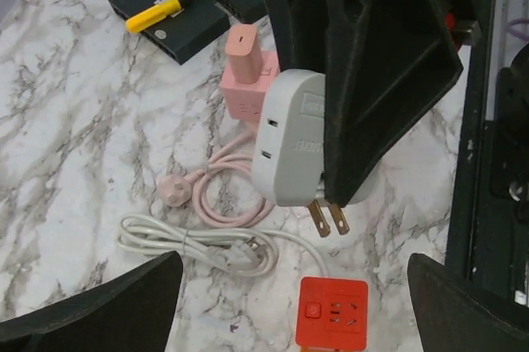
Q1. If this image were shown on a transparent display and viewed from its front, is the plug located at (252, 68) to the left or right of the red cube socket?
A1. Left

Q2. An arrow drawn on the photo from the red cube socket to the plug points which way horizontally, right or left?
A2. Left

